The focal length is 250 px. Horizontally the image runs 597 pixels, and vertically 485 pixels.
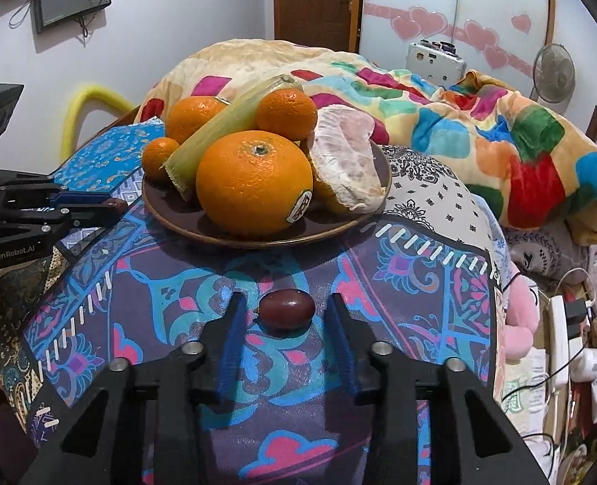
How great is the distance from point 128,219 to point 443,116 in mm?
556

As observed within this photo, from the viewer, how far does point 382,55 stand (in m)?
1.42

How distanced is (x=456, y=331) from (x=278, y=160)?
13.0cm

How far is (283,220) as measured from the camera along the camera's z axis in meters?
0.12

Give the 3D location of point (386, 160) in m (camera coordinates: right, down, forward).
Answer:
(0.070, -0.063, 0.183)

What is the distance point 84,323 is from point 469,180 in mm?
502

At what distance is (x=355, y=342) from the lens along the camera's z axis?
8.4 cm

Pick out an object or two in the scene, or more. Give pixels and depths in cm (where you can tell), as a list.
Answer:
- brown plate (251, 236): 12.6 cm
- fan (554, 73)
- colourful blanket (476, 132): 38.9 cm
- peeled pomelo (345, 165): 14.2 cm

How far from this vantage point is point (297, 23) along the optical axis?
71.57 inches

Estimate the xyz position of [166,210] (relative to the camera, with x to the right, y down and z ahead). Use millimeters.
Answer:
(-83, -20, 145)

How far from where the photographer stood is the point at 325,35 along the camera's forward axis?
1.85 metres

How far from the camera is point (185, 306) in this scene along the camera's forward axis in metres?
0.12

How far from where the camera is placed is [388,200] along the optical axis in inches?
7.11

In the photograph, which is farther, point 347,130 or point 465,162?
point 465,162

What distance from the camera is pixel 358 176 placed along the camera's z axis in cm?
14.2

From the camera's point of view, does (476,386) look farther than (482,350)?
No

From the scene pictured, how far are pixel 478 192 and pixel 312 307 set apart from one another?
0.39 m

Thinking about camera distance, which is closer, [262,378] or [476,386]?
[476,386]
